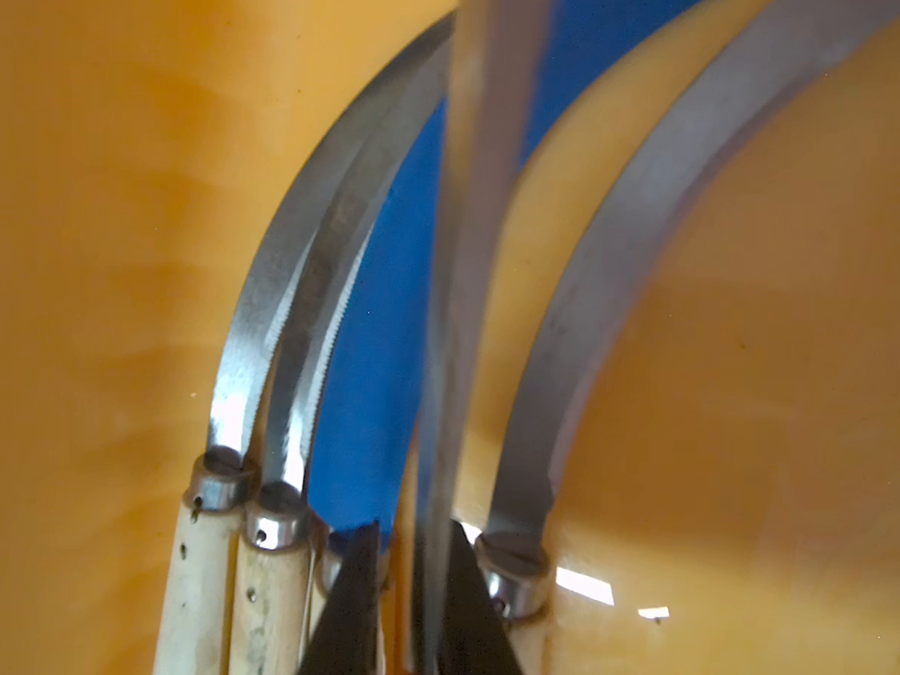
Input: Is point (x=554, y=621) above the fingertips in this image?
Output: No.
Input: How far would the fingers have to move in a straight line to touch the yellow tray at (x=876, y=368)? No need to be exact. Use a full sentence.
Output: The distance separating the yellow tray from the fingertips is 10 centimeters.
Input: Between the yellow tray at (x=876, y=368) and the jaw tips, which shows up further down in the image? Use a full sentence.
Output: The jaw tips are further down in the image.
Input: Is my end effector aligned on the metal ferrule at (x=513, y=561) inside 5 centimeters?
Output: Yes.
